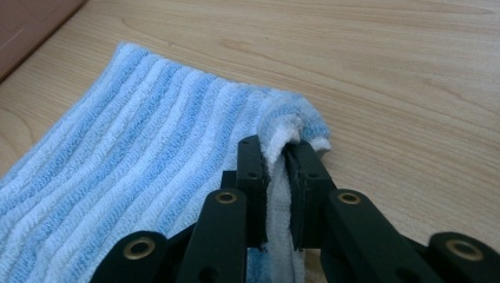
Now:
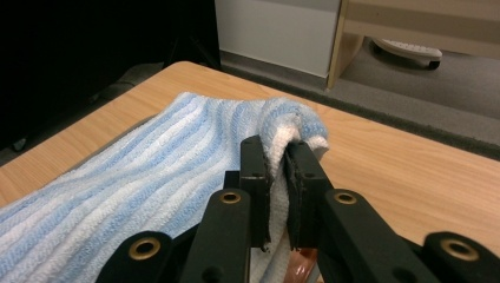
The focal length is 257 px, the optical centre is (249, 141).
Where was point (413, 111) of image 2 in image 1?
out of view
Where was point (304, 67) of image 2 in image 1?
out of view
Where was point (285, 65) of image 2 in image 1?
out of view
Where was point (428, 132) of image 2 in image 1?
out of view
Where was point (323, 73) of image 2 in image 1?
out of view
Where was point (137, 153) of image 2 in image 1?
moved
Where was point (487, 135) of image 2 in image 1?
out of view
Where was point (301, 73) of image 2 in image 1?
out of view
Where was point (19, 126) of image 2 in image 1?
out of view
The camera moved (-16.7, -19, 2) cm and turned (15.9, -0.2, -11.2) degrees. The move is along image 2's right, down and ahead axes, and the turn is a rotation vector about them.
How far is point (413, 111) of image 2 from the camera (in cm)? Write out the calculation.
Same point in image 1: out of view, so can't triangulate
Estimated depth ≈ 124.6 cm
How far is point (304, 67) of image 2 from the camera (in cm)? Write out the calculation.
Same point in image 1: out of view, so can't triangulate
Estimated depth ≈ 140.9 cm
